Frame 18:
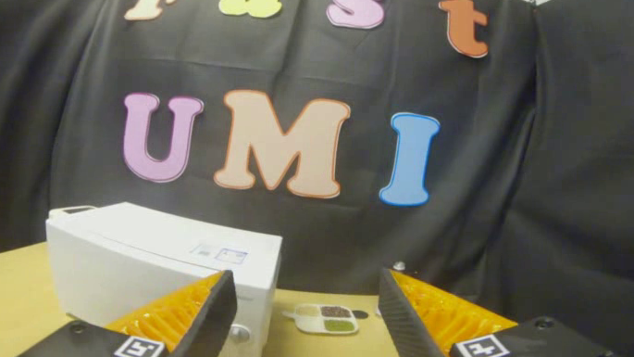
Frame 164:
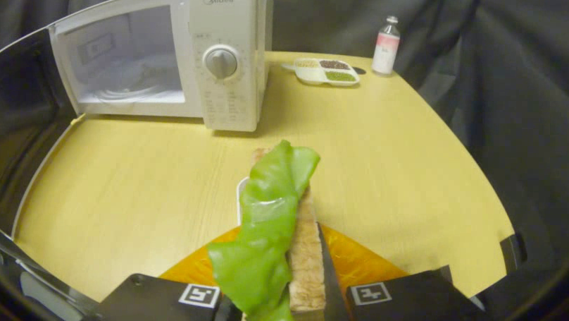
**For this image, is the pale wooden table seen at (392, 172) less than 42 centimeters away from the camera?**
yes

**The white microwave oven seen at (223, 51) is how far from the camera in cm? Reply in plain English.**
About 23 centimeters.

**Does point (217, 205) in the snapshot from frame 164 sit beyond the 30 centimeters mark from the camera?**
no

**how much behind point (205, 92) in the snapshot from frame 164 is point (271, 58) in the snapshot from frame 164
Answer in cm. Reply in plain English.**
The gap is 29 centimeters.

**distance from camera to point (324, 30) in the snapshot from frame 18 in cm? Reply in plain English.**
About 81 centimeters from the camera.

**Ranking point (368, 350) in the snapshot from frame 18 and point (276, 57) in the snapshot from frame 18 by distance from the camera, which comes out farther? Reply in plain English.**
Point (276, 57) in the snapshot from frame 18 is the more distant one.

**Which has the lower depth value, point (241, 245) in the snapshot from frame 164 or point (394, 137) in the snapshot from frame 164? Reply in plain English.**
Point (241, 245) in the snapshot from frame 164, by the look of it.

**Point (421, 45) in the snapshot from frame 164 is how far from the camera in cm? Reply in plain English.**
It's 57 centimeters away.

